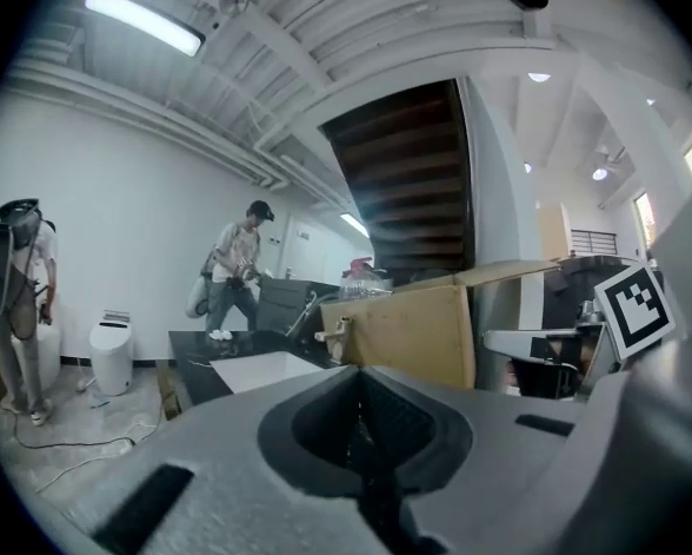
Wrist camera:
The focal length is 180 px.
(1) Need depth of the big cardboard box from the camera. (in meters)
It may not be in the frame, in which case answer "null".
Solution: 0.48
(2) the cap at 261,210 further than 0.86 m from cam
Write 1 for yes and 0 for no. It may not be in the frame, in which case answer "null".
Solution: 1
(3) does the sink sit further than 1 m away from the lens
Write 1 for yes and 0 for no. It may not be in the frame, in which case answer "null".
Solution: 0
